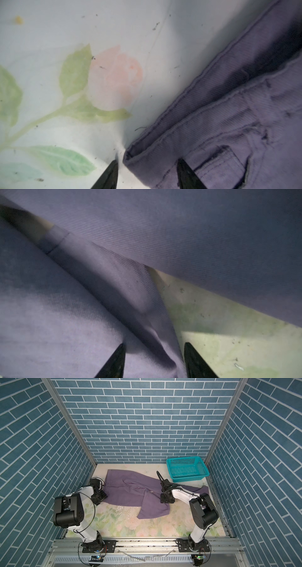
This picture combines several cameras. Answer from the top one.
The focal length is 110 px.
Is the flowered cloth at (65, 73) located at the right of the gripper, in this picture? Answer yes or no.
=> No
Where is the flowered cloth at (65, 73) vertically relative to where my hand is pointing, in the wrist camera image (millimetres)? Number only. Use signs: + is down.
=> -71
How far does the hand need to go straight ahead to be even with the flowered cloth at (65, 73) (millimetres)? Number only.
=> 15
